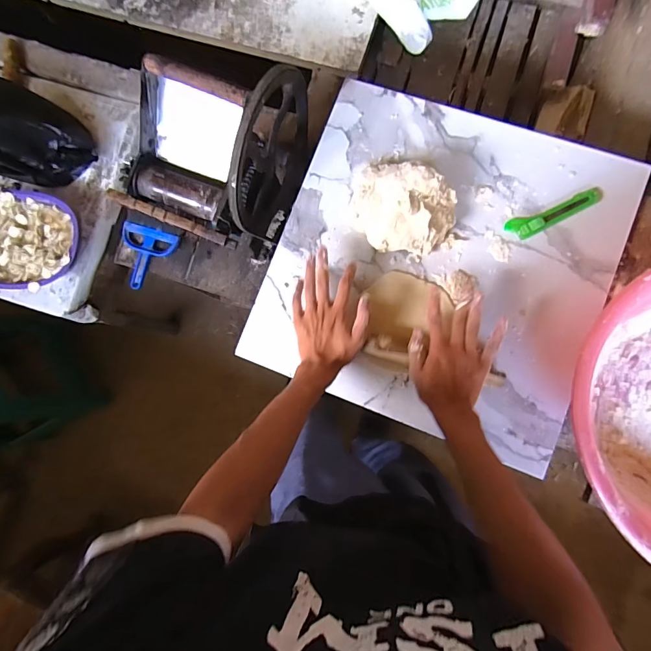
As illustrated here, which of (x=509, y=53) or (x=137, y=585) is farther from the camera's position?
(x=509, y=53)

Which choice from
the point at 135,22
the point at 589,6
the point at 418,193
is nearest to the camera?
the point at 418,193

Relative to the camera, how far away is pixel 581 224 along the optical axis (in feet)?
1.941

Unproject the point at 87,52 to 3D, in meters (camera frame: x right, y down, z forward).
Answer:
(-0.593, -0.681, 0.978)

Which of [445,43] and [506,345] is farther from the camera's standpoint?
[445,43]

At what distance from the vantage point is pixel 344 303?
0.557 meters

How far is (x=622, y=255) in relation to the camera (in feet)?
1.950

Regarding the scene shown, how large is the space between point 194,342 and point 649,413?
1336 millimetres

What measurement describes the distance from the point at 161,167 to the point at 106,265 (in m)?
0.462

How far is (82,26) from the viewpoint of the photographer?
3.148ft

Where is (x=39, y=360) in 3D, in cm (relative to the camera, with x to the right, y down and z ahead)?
(-103.8, 12.8, 142.8)

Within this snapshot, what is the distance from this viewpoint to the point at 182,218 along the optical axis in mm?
661

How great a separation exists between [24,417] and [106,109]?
115.1 cm

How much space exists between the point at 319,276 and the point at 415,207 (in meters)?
0.164

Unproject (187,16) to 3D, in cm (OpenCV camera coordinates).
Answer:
(-32.5, -72.9, 92.7)

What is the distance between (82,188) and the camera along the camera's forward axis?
3.070 ft

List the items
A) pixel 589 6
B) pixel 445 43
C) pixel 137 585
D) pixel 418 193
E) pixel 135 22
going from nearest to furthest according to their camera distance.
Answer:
pixel 137 585
pixel 418 193
pixel 589 6
pixel 135 22
pixel 445 43

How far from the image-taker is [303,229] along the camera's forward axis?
638 millimetres

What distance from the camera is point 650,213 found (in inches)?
23.57

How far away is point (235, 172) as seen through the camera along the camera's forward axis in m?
0.551

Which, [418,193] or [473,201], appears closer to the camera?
[418,193]

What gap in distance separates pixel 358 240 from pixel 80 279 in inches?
27.65
